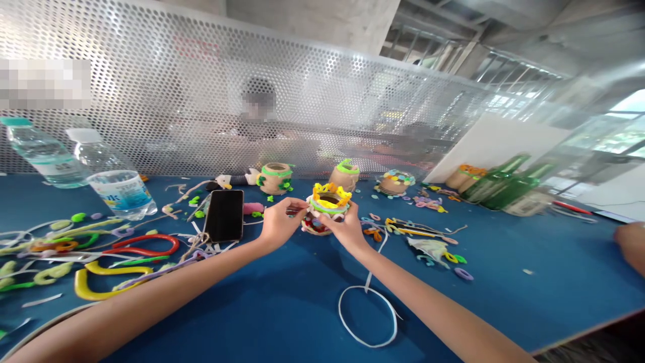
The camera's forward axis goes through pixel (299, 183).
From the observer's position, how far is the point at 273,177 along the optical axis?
457mm

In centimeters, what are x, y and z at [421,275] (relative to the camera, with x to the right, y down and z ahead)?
(25.0, 24.9, 32.7)

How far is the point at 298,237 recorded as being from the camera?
1.205 ft

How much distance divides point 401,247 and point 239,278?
14.38 inches

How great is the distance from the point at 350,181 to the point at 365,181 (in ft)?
0.81

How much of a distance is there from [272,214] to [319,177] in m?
0.46

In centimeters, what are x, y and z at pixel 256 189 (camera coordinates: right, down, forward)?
(-14.2, 2.4, 52.7)

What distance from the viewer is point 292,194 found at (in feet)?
1.84

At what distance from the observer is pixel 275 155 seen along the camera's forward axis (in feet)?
2.31

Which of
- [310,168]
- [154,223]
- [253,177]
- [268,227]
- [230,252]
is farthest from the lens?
[310,168]

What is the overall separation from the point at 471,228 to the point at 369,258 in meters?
0.49

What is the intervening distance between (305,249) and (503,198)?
0.85 meters

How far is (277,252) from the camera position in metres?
0.32

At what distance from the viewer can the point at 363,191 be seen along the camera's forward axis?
0.64 meters

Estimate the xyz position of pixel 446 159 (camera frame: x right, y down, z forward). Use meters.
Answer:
(0.678, -0.150, 0.738)

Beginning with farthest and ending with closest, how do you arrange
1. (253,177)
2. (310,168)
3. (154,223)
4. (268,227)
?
(310,168) → (253,177) → (154,223) → (268,227)

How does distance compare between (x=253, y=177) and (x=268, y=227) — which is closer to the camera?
(x=268, y=227)

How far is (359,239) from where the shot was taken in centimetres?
27.8

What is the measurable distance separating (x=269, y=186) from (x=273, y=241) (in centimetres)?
25.7

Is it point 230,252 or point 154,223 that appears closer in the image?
point 230,252

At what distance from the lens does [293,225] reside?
0.28m

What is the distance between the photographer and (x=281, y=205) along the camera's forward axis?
28.3 cm
